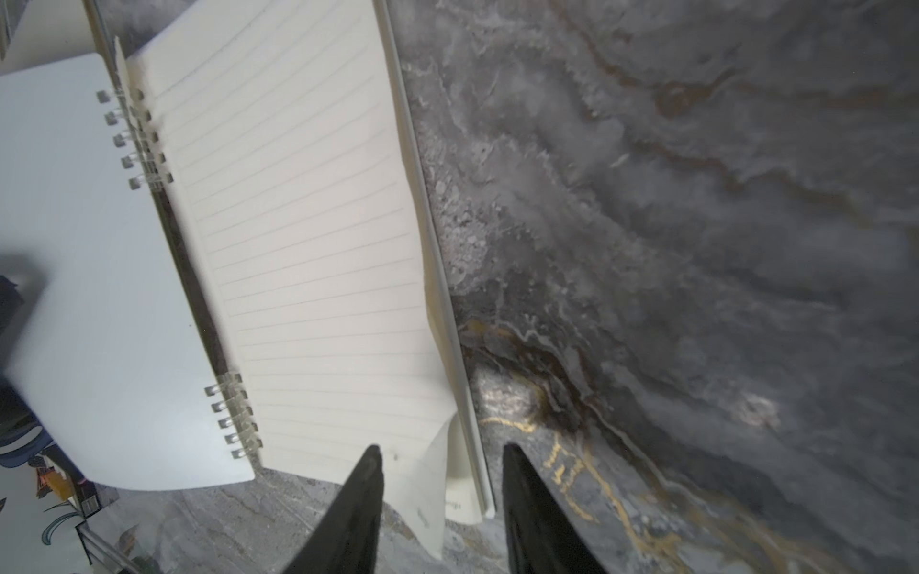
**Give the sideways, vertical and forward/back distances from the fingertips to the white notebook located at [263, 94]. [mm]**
73 to the left; 93 up; 81 forward

